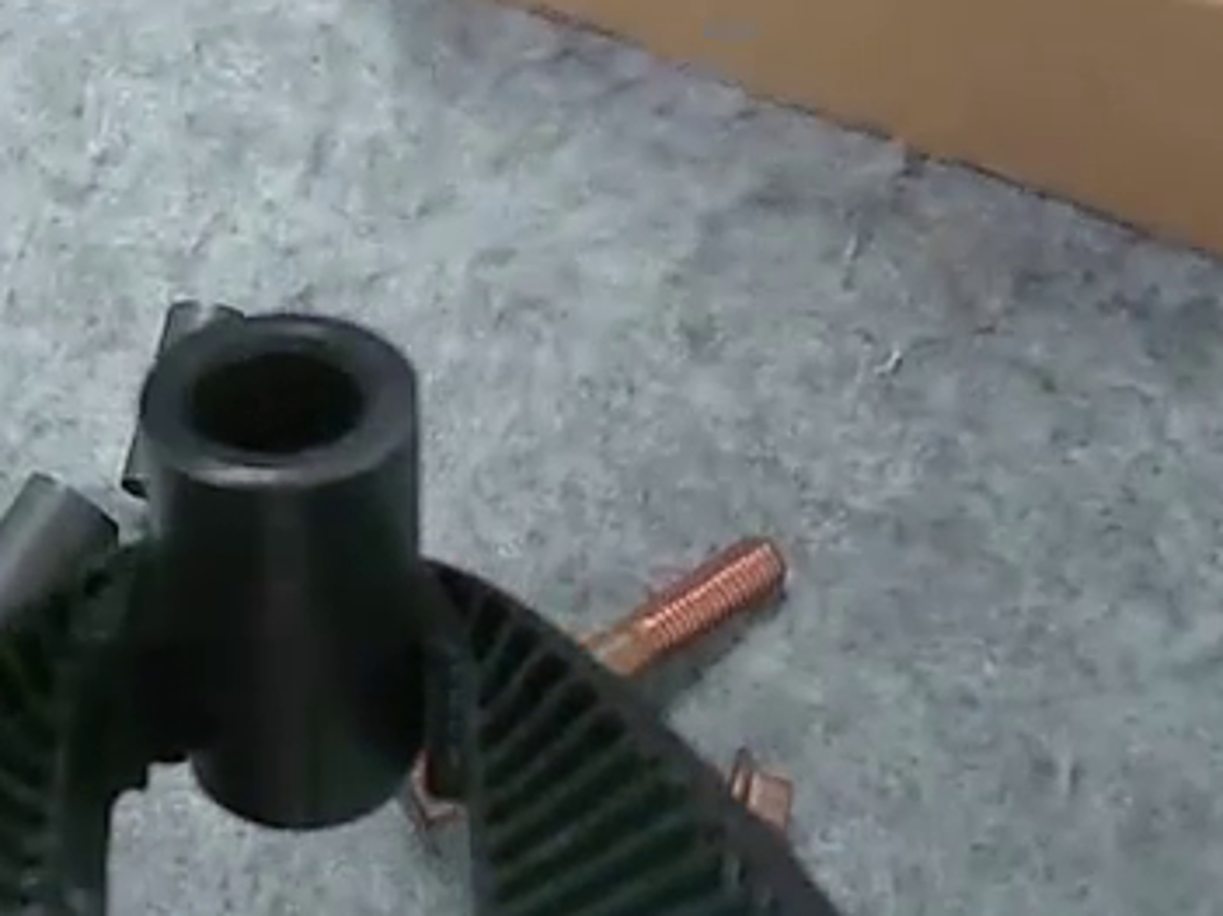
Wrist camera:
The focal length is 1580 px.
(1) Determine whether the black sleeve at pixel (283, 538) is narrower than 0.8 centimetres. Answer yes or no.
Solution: No
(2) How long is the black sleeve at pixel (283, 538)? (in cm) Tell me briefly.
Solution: Roughly 4.2 centimetres at its longest.
